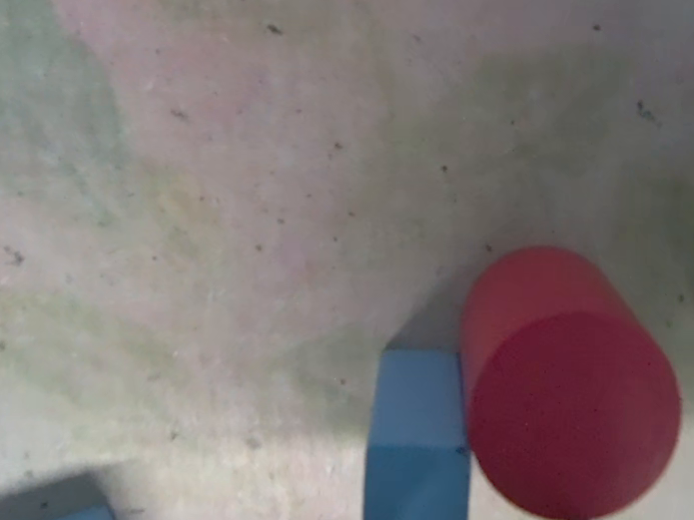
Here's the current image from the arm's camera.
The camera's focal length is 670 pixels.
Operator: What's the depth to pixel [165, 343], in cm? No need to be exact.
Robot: about 13 cm
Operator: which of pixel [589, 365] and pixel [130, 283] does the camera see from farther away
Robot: pixel [130, 283]
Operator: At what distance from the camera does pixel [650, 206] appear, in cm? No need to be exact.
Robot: about 11 cm
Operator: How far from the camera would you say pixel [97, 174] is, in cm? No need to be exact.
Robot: about 12 cm
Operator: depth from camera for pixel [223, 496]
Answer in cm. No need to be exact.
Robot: about 14 cm
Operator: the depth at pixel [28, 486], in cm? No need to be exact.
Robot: about 14 cm
